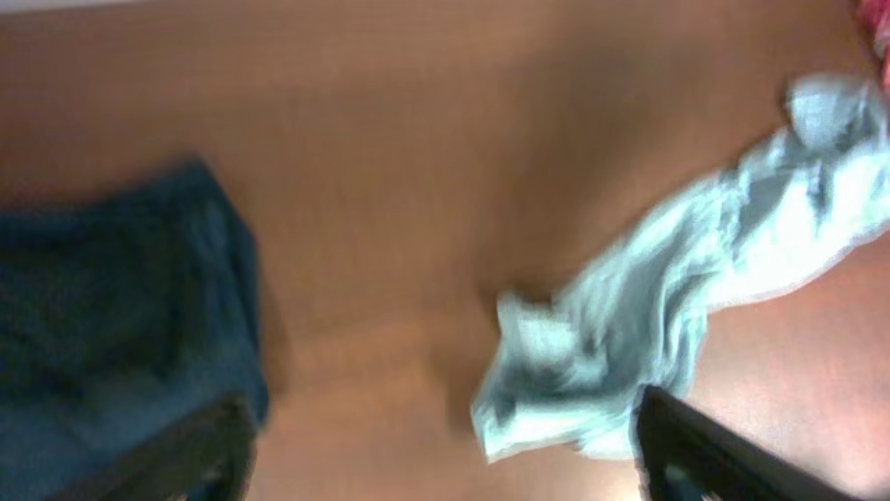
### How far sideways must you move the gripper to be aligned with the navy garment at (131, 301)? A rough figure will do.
left by 26 centimetres

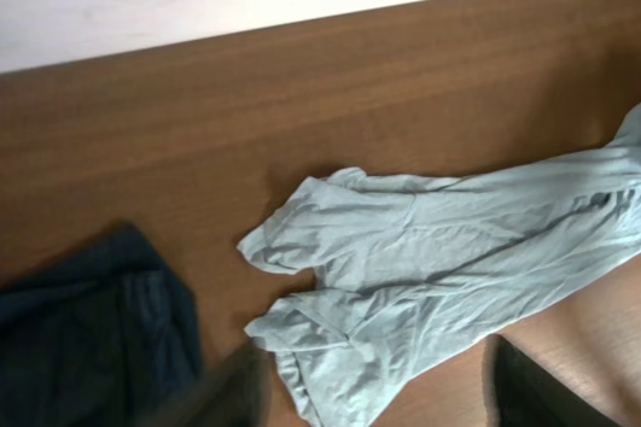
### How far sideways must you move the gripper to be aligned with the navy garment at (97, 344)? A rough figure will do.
left by 27 centimetres

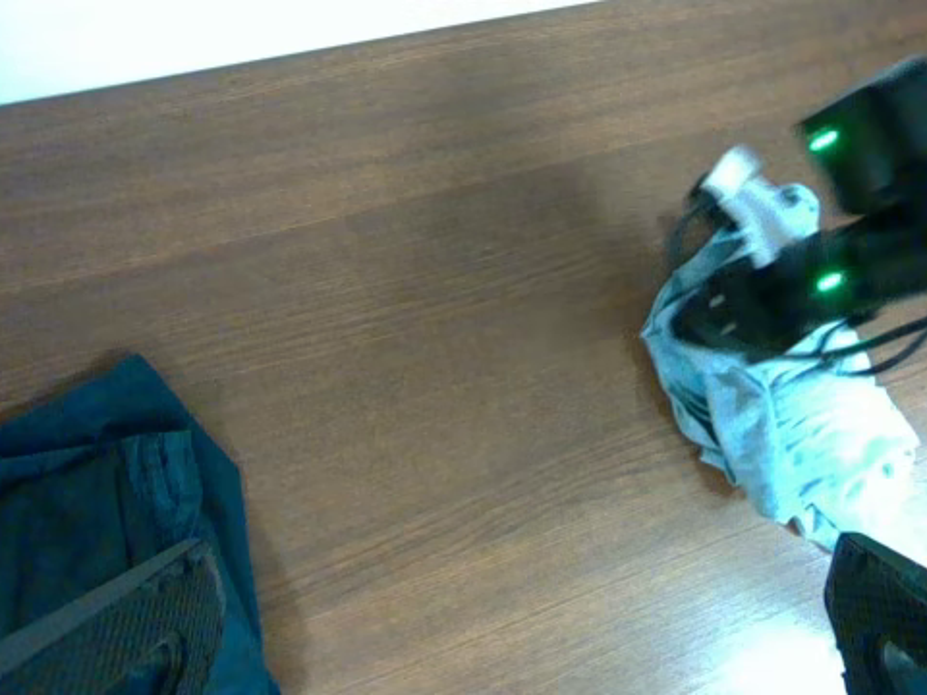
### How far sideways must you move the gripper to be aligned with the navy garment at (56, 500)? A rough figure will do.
left by 29 centimetres

